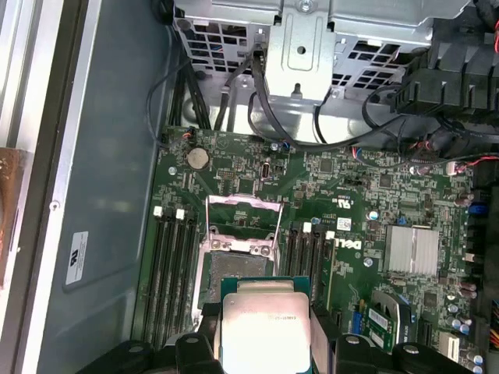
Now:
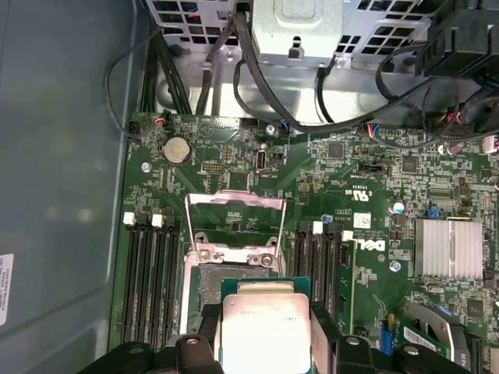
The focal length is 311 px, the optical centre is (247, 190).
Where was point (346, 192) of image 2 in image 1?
[333, 200]
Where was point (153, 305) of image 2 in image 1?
[173, 281]
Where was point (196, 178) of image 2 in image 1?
[212, 181]
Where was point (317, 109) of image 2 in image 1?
[314, 131]
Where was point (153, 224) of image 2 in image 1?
[177, 216]
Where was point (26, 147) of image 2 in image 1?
[100, 157]
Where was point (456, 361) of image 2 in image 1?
[401, 333]
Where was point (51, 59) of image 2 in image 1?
[118, 93]
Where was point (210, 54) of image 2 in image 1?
[228, 81]
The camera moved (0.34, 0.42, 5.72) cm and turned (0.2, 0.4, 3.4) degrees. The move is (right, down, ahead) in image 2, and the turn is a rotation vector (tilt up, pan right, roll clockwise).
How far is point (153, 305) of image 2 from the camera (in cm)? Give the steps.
Same point in image 1: (173, 281)
Lens distortion: small
With the camera's turn undone = (173, 281) rotated by (-0.2, -0.4, -3.4) degrees = (176, 287)
Shift in x = 176 − 153 = 23 px
Pixels from centre = 176 − 247 = -71 px
Depth = (focal length × move right − pixels from centre × move ahead) ÷ shift = (311 × 0.34 − (-71) × 5.72) ÷ 23 = (105.74 − (-406.12)) ÷ 23 = 511.86 ÷ 23 = 22.3 cm
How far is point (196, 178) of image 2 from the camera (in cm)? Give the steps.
Same point in image 1: (212, 181)
Lens distortion: small
With the camera's turn undone = (212, 181) rotated by (-0.2, -0.4, -3.4) degrees = (209, 184)
Shift in x = 209 − 196 = 13 px
Pixels from centre = 209 − 247 = -38 px
Depth = (focal length × move right − pixels from centre × move ahead) ÷ shift = (311 × 0.34 − (-38) × 5.72) ÷ 13 = (105.74 − (-217.36)) ÷ 13 = 323.1 ÷ 13 = 24.9 cm
